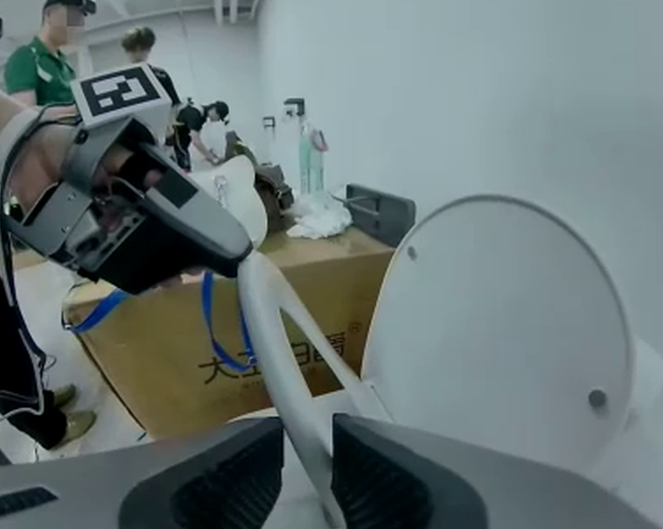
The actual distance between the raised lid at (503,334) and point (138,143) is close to 0.361 m.
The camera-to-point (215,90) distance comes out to 2.852 m.
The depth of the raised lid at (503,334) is 0.247 m.
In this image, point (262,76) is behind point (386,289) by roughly 2.219 m.
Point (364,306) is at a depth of 0.603 m.
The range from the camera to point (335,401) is 0.483 m.
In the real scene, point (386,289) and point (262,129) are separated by 3.122 m, point to point.
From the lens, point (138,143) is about 0.153 m away.
